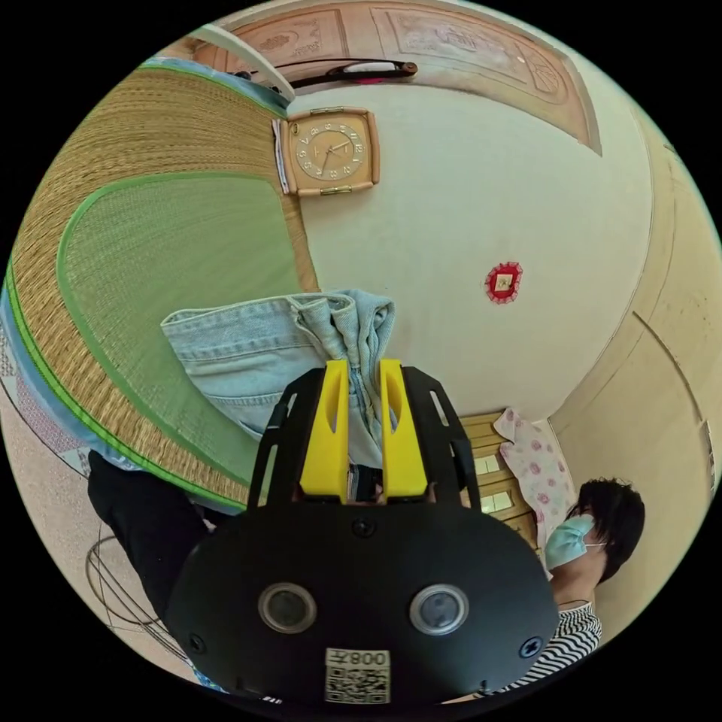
The surface at (407, 457) sits 7.1 centimetres from the camera.
In camera coordinates, the surface at (279, 221) has a depth of 69.6 centimetres.
The depth of the surface at (411, 317) is 139.7 centimetres.
Looking at the surface at (527, 355) and the surface at (540, 291), what sits nearer the lens is the surface at (540, 291).
